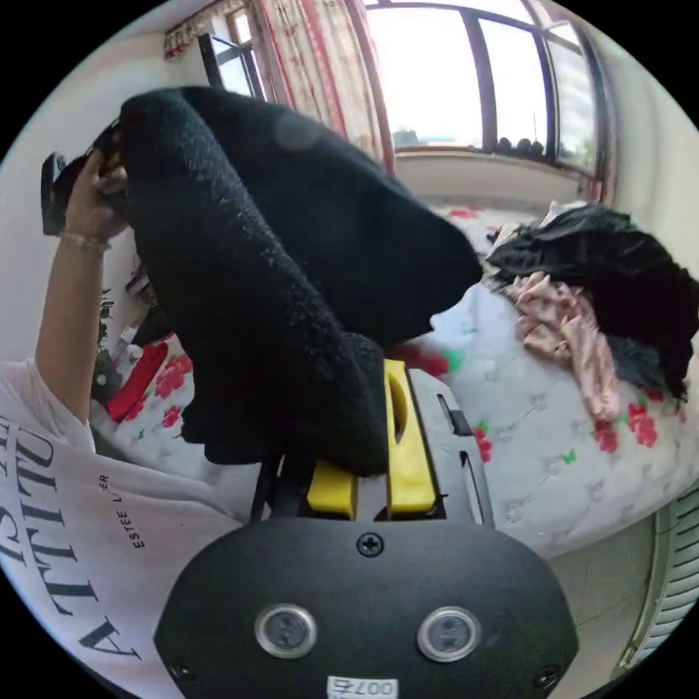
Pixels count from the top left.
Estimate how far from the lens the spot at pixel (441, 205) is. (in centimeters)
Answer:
138.5
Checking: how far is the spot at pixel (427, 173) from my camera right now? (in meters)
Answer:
1.316
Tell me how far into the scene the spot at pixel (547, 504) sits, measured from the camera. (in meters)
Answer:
0.231
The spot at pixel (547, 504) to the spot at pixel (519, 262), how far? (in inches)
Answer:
27.8
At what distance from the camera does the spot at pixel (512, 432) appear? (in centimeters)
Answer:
33.5
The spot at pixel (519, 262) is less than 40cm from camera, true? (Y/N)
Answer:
N
